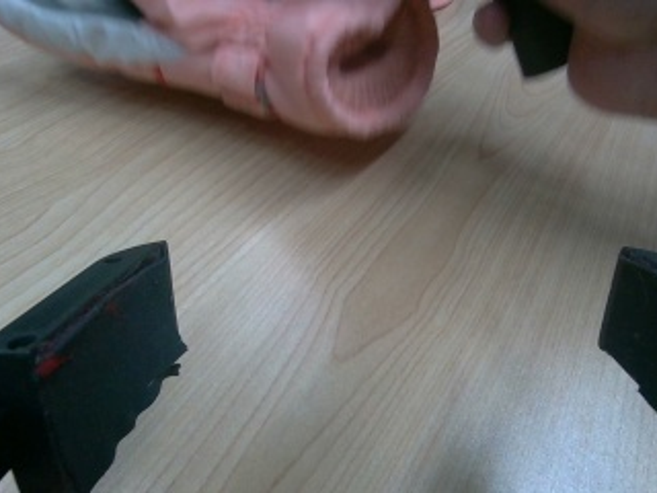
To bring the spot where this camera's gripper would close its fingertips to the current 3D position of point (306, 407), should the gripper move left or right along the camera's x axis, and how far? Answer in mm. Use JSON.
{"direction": "left", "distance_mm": 20}

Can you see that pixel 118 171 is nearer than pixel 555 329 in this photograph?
No

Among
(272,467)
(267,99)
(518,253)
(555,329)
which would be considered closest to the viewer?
(272,467)

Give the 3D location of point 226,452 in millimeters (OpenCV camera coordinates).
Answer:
(-27, 54, 118)

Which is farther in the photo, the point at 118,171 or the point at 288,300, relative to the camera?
the point at 118,171

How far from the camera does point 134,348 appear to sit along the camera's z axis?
7.8cm

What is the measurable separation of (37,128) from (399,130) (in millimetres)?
174

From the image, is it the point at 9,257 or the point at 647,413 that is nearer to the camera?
the point at 647,413

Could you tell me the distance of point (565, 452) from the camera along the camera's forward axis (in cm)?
11.9

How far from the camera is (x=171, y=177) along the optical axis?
19.4 cm

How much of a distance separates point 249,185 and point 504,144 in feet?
0.416

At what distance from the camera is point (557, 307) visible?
15.2 cm

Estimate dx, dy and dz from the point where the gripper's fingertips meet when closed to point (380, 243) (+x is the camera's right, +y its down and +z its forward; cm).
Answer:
(0.6, -0.9, 5.8)

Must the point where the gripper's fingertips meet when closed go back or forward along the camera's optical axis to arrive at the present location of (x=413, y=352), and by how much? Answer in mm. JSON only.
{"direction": "forward", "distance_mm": 26}

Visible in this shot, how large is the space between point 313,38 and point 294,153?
58mm

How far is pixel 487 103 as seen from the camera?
247 mm

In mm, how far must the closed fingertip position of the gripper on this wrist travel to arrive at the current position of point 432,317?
44

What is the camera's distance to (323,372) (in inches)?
5.28

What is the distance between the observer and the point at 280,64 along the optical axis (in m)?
0.174

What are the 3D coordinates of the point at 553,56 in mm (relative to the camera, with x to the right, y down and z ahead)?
(80, -68, 155)

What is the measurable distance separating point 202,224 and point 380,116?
86 millimetres

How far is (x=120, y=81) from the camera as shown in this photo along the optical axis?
0.819 feet

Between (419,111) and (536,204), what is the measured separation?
0.083 m

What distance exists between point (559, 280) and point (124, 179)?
0.180m

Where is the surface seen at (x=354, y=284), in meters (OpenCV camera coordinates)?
(0.009, 0.013, 0.157)

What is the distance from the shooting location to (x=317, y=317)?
14.8 centimetres

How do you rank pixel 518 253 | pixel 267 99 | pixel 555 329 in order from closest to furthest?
pixel 555 329, pixel 518 253, pixel 267 99
